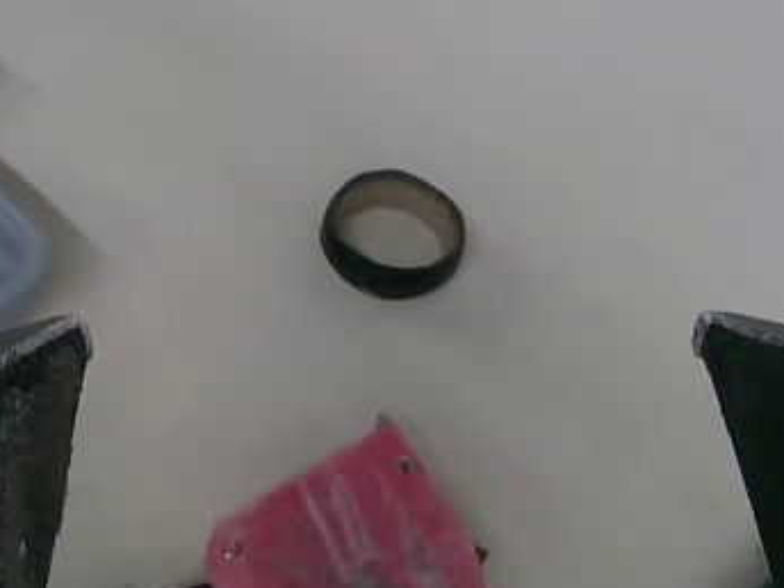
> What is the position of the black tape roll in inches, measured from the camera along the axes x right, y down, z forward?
(1.1, -1.3, 11.2)
